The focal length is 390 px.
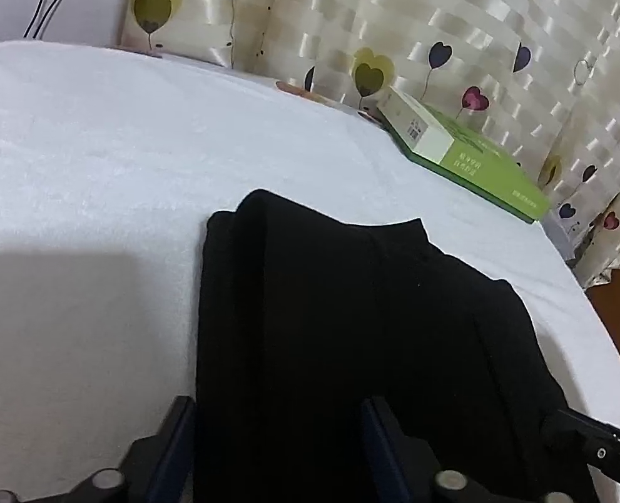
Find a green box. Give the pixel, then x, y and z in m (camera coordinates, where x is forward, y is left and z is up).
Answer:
(465, 157), at (0.406, -0.177, 0.111)

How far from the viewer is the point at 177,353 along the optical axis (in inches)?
5.13

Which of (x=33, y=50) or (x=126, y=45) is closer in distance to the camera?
(x=33, y=50)

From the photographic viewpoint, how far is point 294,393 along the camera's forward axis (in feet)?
0.361

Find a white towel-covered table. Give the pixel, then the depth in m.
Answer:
(33, 201), 0.147 m

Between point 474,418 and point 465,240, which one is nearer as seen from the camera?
point 474,418

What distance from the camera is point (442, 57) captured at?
1.622ft

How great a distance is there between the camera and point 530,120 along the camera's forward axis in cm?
61.0

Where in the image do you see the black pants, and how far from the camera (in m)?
(346, 351), 0.128 m

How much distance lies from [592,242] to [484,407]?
36.30 inches

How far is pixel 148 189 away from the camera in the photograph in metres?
0.188

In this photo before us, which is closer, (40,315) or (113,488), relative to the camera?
(113,488)

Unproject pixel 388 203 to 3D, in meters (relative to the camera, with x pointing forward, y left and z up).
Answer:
(0.299, -0.062, 0.039)

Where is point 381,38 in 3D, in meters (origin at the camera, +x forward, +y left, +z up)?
(0.483, -0.107, 0.307)

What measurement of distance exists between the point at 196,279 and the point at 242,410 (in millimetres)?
70

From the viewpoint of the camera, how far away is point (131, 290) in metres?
0.140

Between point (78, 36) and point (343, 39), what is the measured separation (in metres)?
0.367

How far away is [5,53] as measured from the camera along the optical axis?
0.793ft

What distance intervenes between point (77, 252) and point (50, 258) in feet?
0.039

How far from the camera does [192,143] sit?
0.238m
